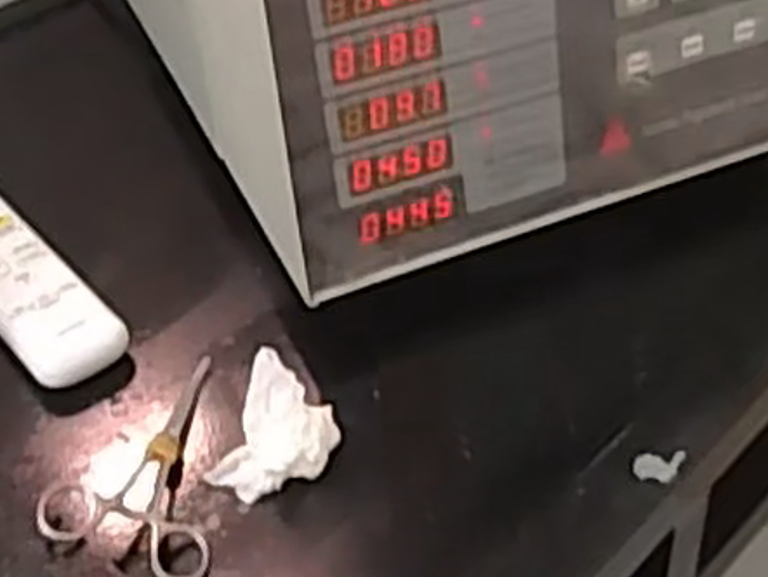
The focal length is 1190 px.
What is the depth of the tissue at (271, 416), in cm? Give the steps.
Endpoints: (274, 348), (214, 486)
Real size ≈ 6.5 cm
Apparent size = √((274 − 214)² + (486 − 348)²) = 150 px
Depth = focal length × real size ÷ apparent size = 1190 × 6.5 ÷ 150 = 51.6 cm
